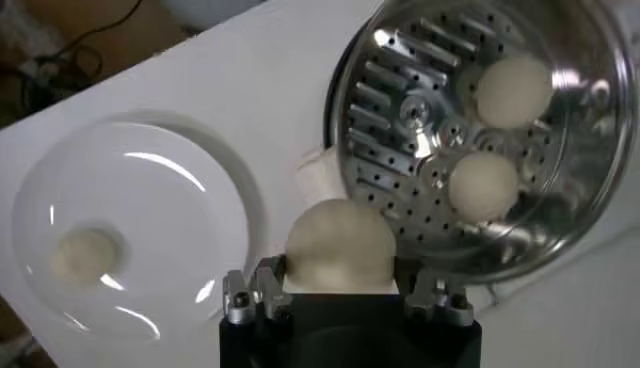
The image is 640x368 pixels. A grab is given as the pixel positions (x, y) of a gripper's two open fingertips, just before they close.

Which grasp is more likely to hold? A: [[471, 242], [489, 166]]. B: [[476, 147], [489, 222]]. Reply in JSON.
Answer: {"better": "B", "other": "finger_hits_object"}

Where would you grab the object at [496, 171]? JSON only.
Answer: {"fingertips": [[466, 224], [491, 146]]}

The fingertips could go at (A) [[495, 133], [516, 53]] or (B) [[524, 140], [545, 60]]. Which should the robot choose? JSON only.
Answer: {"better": "A", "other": "slips"}

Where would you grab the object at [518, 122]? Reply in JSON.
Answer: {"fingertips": [[504, 51], [510, 134]]}

